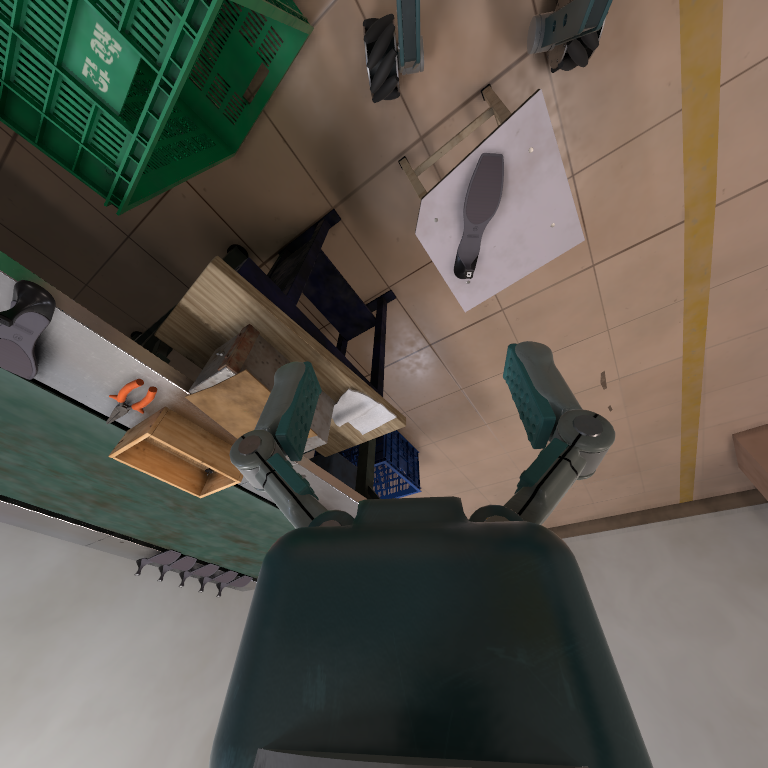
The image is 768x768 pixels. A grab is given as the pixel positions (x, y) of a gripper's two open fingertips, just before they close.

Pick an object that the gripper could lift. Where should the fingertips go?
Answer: [[456, 221], [490, 225]]

